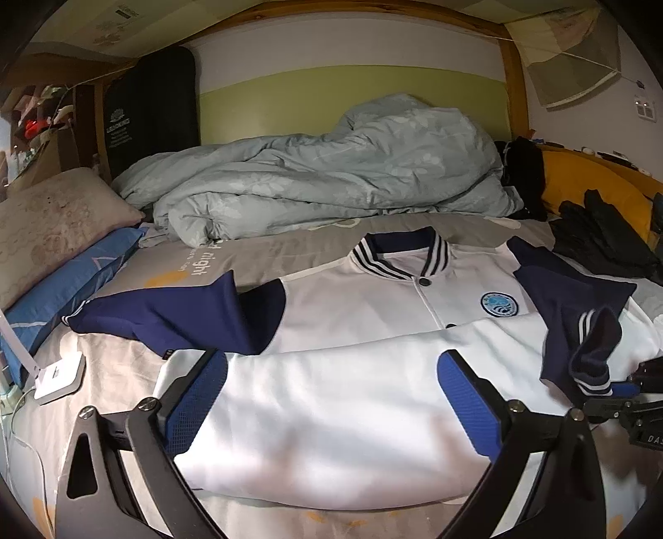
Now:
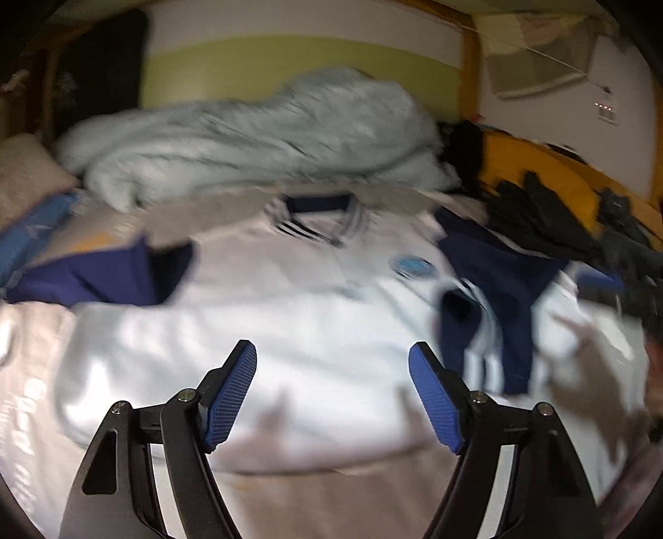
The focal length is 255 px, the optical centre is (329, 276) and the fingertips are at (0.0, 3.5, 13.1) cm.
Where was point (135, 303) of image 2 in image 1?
[227, 345]
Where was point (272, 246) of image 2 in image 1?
[361, 286]
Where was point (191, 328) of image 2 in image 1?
[297, 376]
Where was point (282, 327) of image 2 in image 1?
[389, 373]
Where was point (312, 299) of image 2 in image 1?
[414, 342]
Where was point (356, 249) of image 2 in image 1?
[441, 286]
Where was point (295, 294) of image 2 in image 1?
[397, 338]
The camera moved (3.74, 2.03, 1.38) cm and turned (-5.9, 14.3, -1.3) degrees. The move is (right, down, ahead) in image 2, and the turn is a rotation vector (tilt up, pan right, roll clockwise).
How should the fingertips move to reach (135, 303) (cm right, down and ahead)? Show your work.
Same point in image 1: (227, 345)
Lens distortion: large, but it mostly cancels out here
With the camera's turn undone = (227, 345) rotated by (5.9, -14.3, 1.3) degrees = (145, 322)
Parallax in y = 322 − 303 = 19 px
Pixels from centre = 322 − 276 = 46 px
Depth = (focal length × move down − pixels from centre × move ahead) ÷ parallax = (255 × 2.03 − 46 × 1.38) ÷ 19 = (517.65 − 63.48) ÷ 19 = 454.17 ÷ 19 = 23.9 cm
Right of the camera ≈ -23.3 cm
Down from the camera ≈ 3.2 cm
From the fingertips = (right, down, depth) − fingertips = (-23.3, 3.2, 23.9) − (0.0, 3.5, 13.1) = (-23.3, -0.3, 10.8) cm
Between the fingers? no
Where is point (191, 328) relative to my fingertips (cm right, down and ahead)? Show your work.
Same point in image 1: (297, 376)
Lens distortion: too large to triangulate
Depth ≈ 20.0 cm
Right of the camera ≈ -12.3 cm
Down from the camera ≈ 4.6 cm
From the fingertips = (right, down, depth) − fingertips = (-12.3, 4.6, 20.0) − (0.0, 3.5, 13.1) = (-12.3, 1.1, 6.9) cm
Between the fingers? no
